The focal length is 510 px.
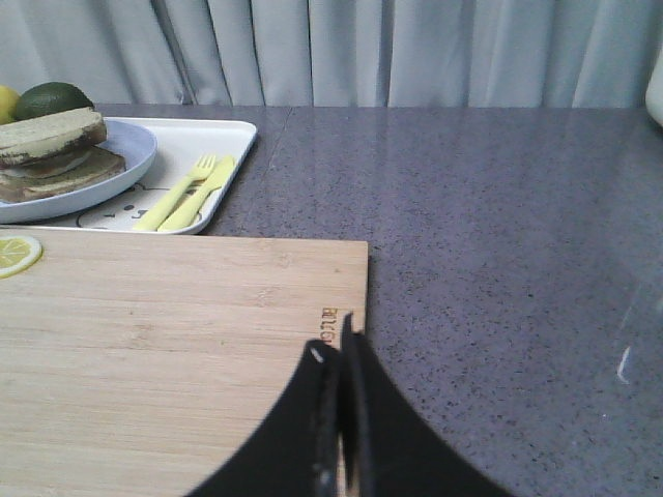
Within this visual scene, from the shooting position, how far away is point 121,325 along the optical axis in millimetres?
339

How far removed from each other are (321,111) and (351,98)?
49mm

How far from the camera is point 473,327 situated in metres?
0.353

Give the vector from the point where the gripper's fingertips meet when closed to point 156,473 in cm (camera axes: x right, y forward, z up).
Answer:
(-8.7, 13.5, -8.4)

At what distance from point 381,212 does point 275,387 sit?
0.776 feet

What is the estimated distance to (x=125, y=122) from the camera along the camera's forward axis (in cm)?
61.6

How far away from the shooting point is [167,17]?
69.4 cm

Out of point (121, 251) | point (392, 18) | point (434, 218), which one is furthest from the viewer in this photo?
point (392, 18)

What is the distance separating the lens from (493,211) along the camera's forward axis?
48.1 centimetres

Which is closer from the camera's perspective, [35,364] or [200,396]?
[200,396]

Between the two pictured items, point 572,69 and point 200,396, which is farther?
point 572,69

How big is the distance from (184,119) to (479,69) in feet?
1.300

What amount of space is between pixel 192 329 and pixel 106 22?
0.564 metres

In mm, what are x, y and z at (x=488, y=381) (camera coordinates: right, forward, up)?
(98, 314, -89)

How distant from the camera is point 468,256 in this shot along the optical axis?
42.3cm

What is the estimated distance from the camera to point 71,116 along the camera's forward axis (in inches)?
19.95

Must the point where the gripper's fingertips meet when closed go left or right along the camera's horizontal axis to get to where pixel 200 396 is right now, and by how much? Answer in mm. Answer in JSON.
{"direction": "left", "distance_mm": 75}

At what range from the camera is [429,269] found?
1.339 feet

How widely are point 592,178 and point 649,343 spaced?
242 mm

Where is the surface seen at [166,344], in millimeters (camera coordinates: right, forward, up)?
(-102, 323, -68)

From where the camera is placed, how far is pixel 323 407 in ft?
0.275

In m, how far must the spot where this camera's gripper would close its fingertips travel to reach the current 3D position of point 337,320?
0.223

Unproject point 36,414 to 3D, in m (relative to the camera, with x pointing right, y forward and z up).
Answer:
(-0.159, 0.281, -0.097)

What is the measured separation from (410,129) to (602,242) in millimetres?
292

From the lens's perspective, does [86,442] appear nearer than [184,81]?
Yes

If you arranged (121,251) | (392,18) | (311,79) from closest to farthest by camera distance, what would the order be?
(121,251), (392,18), (311,79)

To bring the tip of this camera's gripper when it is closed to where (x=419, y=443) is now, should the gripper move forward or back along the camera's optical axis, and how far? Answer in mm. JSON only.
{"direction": "back", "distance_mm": 44}
